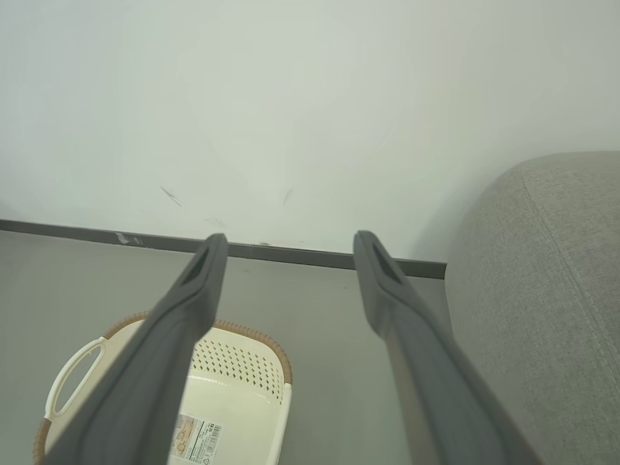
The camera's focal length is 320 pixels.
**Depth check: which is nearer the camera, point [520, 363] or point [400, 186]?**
point [520, 363]

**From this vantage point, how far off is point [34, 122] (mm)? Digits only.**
563

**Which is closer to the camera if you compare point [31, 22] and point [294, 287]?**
point [31, 22]

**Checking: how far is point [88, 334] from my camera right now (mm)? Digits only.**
594

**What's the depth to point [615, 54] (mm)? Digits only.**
356

